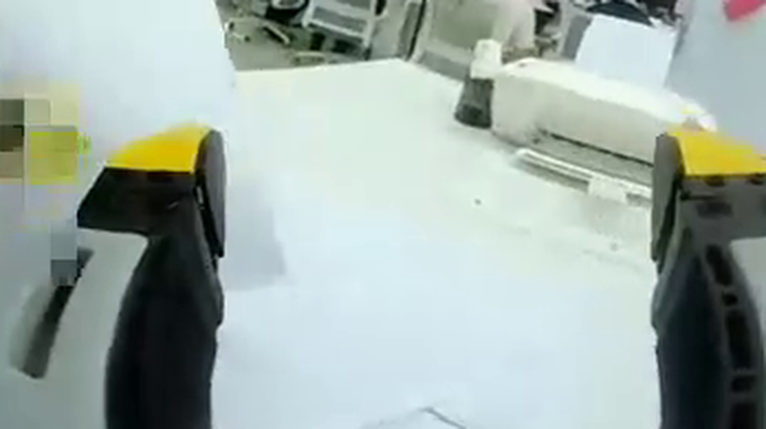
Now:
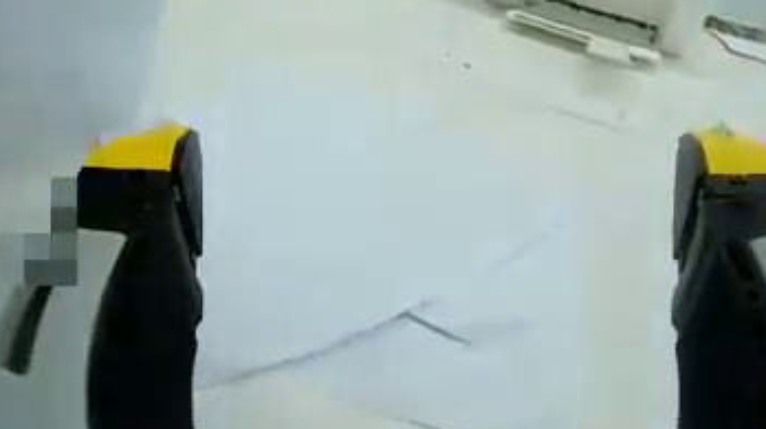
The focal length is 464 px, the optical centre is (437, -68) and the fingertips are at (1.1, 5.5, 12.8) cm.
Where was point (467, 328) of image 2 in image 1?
[470, 419]
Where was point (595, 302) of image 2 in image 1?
[581, 404]
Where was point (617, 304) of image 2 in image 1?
[607, 411]
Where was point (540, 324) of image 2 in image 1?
[537, 420]
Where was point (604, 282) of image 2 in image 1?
[590, 389]
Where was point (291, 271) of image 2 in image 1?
[319, 373]
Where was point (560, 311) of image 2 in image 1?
[549, 410]
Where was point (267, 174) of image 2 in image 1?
[299, 294]
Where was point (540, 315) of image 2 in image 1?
[537, 414]
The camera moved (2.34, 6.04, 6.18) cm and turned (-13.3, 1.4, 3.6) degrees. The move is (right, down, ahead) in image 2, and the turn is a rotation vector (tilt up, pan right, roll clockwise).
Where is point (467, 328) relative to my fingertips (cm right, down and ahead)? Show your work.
Same point in image 1: (470, 419)
Lens distortion: too large to triangulate
Depth ≈ 18.8 cm
Right of the camera ≈ 1.7 cm
Down from the camera ≈ 22.3 cm
Offset = (right, down, depth) − fingertips = (1.7, 22.3, 18.8) − (1.1, 5.5, 12.8) = (0.6, 16.8, 6.0) cm
Between the fingers? no
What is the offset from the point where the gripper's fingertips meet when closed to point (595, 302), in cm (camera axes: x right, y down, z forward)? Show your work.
Same point in image 1: (581, 404)
Lens distortion: too large to triangulate
Depth ≈ 21.1 cm
Right of the camera ≈ 10.0 cm
Down from the camera ≈ 23.6 cm
Offset = (right, down, depth) − fingertips = (10.0, 23.6, 21.1) − (1.1, 5.5, 12.8) = (8.9, 18.1, 8.3) cm
Between the fingers? no
